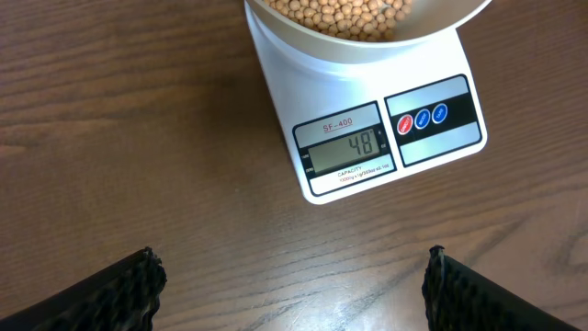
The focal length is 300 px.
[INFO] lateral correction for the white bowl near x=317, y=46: right
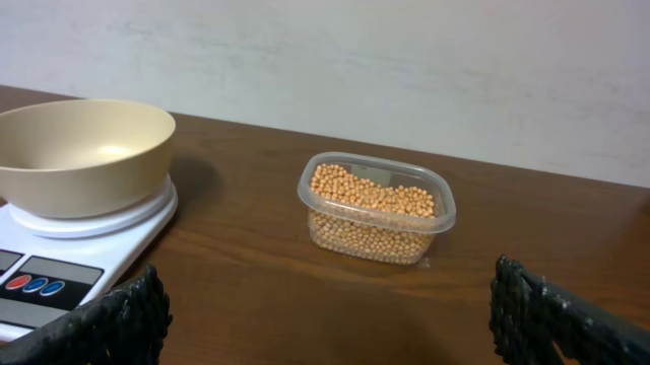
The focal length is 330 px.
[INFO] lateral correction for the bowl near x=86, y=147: left
